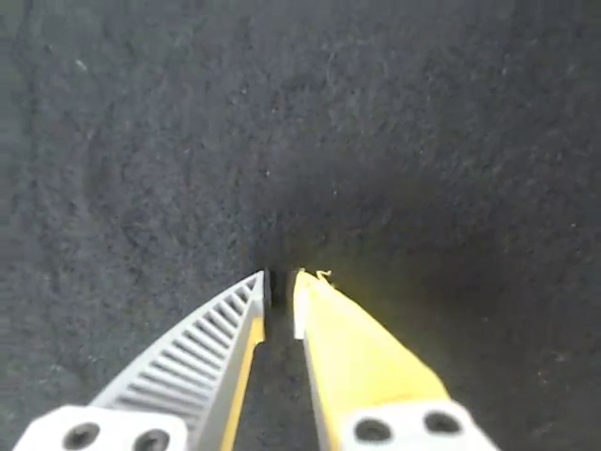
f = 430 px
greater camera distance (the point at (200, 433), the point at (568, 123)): point at (568, 123)
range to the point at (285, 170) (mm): 113
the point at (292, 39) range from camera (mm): 103
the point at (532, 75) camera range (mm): 105
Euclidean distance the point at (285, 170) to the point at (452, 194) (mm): 45
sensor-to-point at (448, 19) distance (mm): 102
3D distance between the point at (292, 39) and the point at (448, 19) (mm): 37
